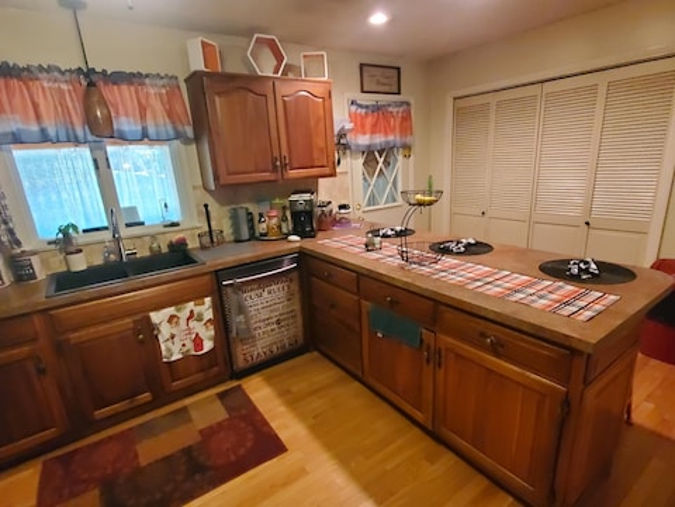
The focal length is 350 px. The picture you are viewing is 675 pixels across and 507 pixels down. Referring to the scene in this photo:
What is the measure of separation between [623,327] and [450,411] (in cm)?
79

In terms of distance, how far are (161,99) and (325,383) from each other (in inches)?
82.4

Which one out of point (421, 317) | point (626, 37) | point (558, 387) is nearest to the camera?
point (558, 387)

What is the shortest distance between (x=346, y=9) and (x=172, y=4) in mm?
985

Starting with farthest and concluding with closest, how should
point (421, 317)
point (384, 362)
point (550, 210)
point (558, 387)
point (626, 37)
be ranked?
point (550, 210), point (626, 37), point (384, 362), point (421, 317), point (558, 387)

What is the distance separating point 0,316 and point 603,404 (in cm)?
251

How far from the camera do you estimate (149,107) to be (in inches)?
85.6

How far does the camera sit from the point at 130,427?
1971 millimetres

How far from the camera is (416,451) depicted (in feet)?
5.61

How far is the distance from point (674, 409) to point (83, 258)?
11.3 feet

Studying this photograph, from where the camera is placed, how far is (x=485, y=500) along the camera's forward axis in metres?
1.45

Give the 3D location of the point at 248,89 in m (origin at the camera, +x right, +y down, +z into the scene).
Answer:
(-0.58, -1.07, 2.28)

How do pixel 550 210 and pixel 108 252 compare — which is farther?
pixel 550 210

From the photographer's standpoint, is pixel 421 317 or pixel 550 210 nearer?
pixel 421 317

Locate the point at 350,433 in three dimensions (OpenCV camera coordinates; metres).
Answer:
(0.07, 0.95, 1.85)

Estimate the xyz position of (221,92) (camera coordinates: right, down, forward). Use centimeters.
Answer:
(-73, -102, 220)

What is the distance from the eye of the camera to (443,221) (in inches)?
153

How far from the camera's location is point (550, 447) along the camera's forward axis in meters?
1.23

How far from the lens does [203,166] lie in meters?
2.44

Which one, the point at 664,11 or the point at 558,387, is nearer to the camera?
the point at 558,387

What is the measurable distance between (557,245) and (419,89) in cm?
203

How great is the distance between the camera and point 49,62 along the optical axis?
6.31ft

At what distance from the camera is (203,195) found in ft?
8.29
